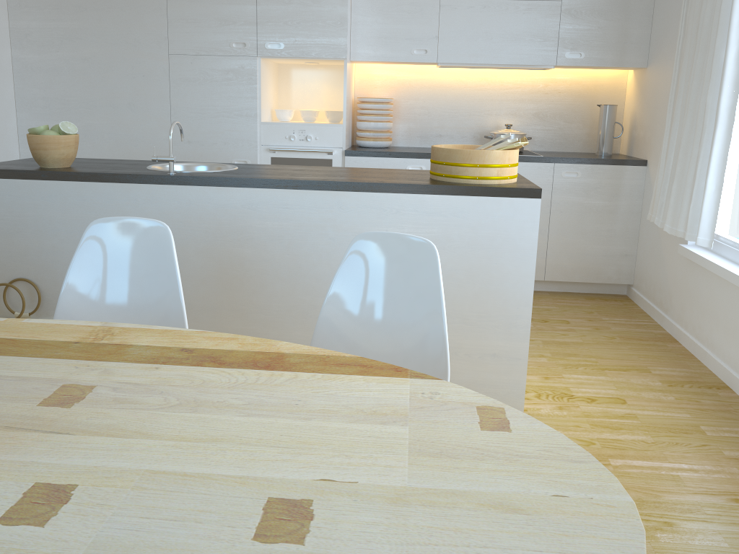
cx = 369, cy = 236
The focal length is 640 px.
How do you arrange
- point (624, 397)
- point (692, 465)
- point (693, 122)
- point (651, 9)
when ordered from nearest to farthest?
1. point (692, 465)
2. point (624, 397)
3. point (693, 122)
4. point (651, 9)

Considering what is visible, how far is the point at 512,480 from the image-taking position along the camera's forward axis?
3.03 ft

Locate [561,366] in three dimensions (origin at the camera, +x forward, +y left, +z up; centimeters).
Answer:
(319, -96, -65)

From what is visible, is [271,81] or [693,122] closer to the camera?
[693,122]

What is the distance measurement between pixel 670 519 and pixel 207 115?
11.7ft

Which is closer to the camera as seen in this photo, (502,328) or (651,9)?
(502,328)

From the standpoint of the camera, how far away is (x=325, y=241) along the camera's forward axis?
261 centimetres

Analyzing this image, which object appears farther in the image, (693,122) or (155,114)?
(155,114)

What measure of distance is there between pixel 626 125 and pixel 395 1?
1897 mm

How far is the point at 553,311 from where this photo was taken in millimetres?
4051

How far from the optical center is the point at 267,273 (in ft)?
8.72

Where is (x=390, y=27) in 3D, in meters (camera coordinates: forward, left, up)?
(4.34, -0.14, 1.42)

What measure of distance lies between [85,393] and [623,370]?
8.87 ft

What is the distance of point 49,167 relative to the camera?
9.00 feet

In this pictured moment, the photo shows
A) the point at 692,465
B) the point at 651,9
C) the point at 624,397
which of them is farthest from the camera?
the point at 651,9

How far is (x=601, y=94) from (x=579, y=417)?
2.85 metres

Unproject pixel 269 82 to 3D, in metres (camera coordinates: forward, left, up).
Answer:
(4.55, 0.71, 1.10)

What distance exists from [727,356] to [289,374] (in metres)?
2.61

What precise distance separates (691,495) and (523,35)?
309 cm

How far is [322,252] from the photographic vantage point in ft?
8.60

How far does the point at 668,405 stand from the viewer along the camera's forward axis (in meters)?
2.80

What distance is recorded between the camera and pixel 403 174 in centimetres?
290

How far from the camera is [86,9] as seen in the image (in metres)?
4.27
